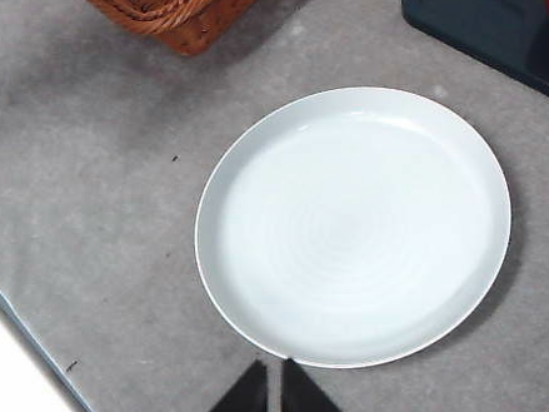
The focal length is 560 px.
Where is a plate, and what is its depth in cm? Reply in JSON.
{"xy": [354, 219], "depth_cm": 34.8}
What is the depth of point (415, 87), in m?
0.382
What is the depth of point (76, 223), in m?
0.408
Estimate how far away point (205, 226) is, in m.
0.360
